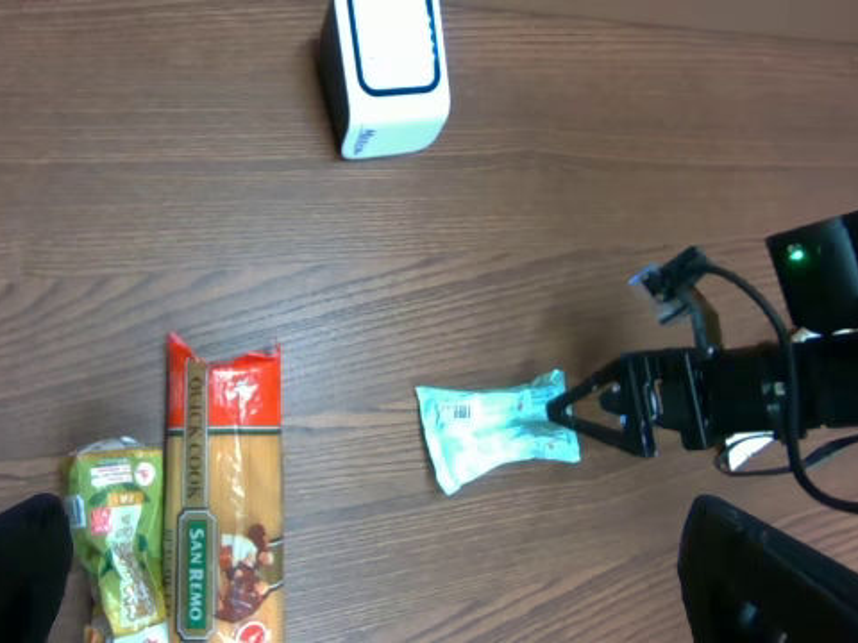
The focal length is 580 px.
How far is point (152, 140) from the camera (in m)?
0.455
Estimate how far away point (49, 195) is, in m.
0.424
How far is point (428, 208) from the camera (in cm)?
51.6
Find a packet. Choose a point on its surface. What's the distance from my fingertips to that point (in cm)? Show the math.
Where the fingertips would meet: at (360, 528), depth ≈ 9.5 cm
Packet: at (222, 447), depth ≈ 38.3 cm
Ahead = object depth − fingertip depth = 38.3 − 9.5 = 28.8 cm
Right of the fingertips ≈ -9.4 cm
Down from the fingertips ≈ 4.8 cm
Distance = √(ahead² + right² + down²) = √(28.8² + (-9.4)² + 4.8²) = 30.7 cm
